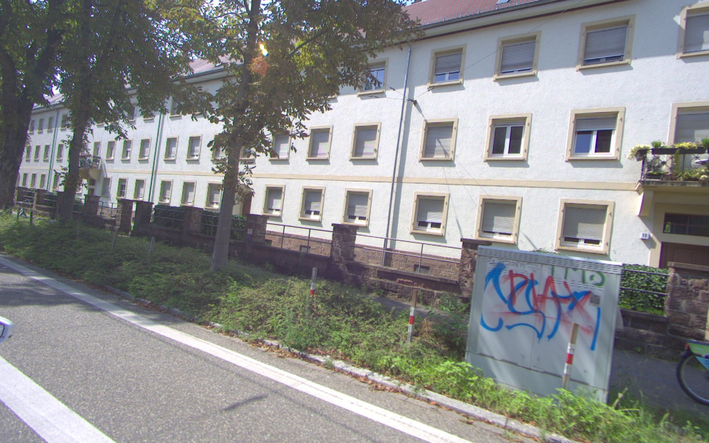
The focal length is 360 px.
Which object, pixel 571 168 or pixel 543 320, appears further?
pixel 571 168

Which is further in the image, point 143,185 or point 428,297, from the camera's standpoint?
point 143,185

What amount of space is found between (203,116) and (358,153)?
36.4ft

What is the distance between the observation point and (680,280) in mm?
6180

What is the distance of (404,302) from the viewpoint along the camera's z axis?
8745mm

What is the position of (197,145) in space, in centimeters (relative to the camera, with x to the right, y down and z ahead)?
(-1065, -556, 2444)

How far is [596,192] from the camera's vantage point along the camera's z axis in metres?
12.0

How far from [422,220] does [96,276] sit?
37.9ft

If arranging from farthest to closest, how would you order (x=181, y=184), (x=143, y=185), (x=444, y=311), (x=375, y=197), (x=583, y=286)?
(x=143, y=185) → (x=181, y=184) → (x=375, y=197) → (x=444, y=311) → (x=583, y=286)

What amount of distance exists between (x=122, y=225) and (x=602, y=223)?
19.5 meters

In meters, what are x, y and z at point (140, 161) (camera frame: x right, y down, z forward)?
(-16.58, -5.17, 28.00)

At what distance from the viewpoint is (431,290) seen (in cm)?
850

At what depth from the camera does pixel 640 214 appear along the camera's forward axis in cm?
1114

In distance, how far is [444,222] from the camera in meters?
14.7

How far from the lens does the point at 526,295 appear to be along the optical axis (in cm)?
403

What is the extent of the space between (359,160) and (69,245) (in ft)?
37.8

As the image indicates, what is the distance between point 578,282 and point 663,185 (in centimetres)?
938

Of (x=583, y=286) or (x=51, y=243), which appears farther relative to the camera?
(x=51, y=243)

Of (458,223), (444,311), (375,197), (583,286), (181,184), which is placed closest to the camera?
(583,286)

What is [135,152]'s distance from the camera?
28.5m

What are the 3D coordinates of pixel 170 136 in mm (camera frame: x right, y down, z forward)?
(-13222, -6547, 25967)

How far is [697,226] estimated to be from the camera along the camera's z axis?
41.6ft

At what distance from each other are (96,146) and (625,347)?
39.4 m
